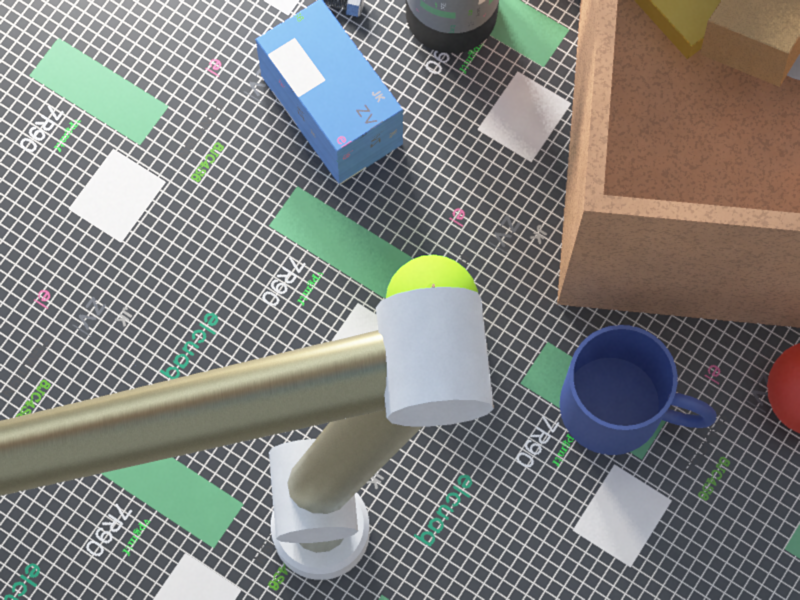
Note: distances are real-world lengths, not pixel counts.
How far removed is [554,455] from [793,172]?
0.30 metres

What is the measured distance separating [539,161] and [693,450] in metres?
0.26

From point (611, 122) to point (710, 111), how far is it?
0.266 ft

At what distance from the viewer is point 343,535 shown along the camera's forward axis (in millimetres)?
1326

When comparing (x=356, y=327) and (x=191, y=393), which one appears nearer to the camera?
(x=191, y=393)

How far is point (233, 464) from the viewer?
1490 mm

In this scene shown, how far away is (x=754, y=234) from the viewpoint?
1.33 m

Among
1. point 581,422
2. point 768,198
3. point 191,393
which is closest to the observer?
point 191,393

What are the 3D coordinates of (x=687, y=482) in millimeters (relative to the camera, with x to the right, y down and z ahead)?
(220, 140, 1487)

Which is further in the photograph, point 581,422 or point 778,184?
point 778,184

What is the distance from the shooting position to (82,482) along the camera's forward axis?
1485mm

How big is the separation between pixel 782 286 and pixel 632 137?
0.671 ft

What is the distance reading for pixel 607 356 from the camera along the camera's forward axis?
59.34 inches

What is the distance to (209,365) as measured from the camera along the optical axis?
1.51 metres

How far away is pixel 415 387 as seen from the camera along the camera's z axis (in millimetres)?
991

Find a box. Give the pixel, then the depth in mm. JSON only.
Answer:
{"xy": [330, 91], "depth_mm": 1501}

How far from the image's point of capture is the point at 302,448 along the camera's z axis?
1.30 metres

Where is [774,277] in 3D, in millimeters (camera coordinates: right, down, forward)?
(272, -16, 1413)
